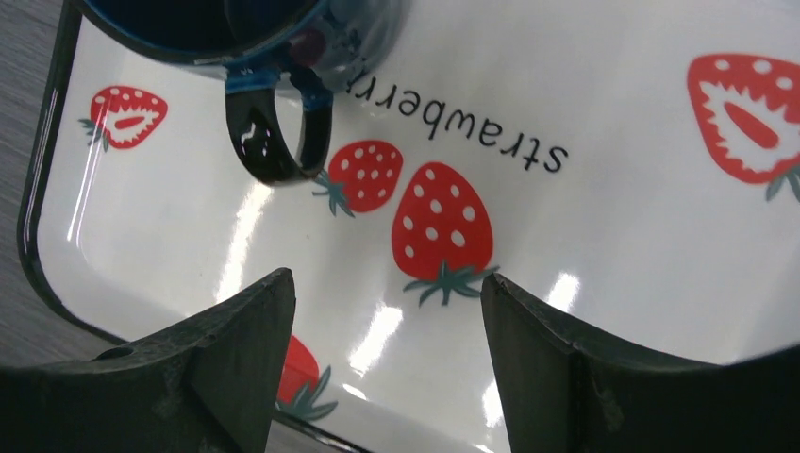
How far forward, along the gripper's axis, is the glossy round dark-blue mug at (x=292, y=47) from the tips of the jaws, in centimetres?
about 3 centimetres
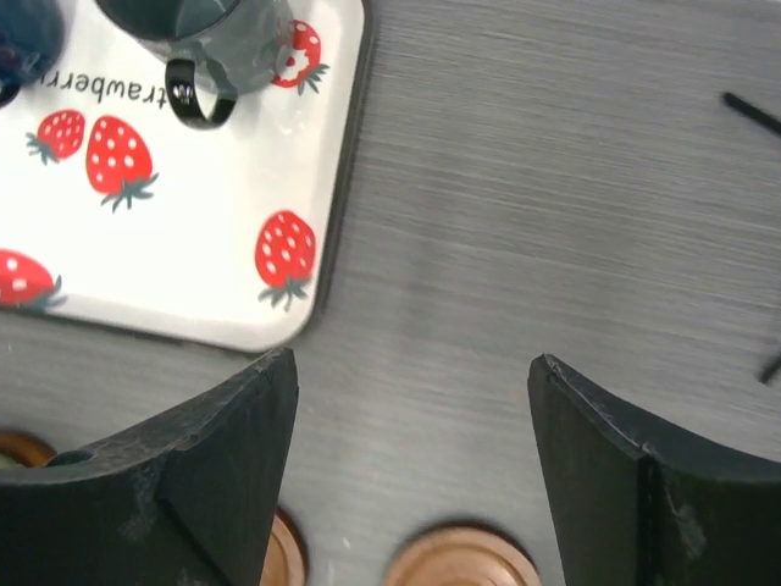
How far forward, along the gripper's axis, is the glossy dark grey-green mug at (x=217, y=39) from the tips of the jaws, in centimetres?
about 20 centimetres
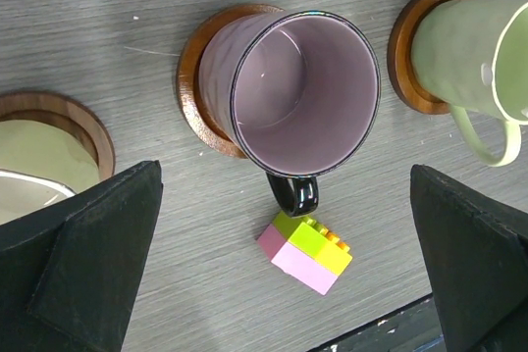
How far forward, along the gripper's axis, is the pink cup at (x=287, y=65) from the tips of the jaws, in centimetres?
about 14 centimetres
